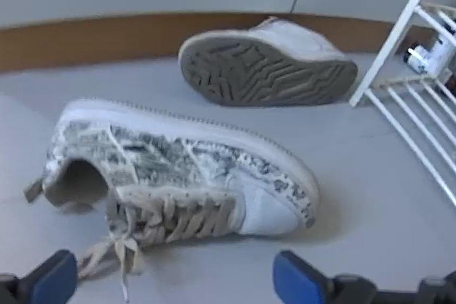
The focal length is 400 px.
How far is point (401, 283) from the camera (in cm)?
44.0
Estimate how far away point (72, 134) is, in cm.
39.0
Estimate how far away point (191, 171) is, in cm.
39.2
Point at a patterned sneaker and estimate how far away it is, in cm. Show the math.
Position in the image: (173, 178)
Opposite edges: (35, 183), (282, 234)
Apparent size = √((282 - 35)² + (234 - 183)²) = 252 px
Real size ≈ 25.7 cm
Depth = focal length · real size / apparent size = 400 · 25.7 / 252 = 40.8 cm
